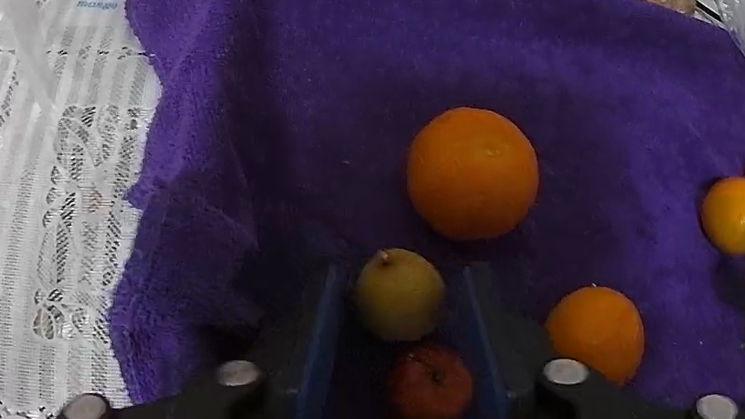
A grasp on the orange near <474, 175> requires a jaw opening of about 3.9 cm.
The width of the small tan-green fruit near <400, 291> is 2.1 cm.
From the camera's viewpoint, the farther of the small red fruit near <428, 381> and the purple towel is the purple towel.
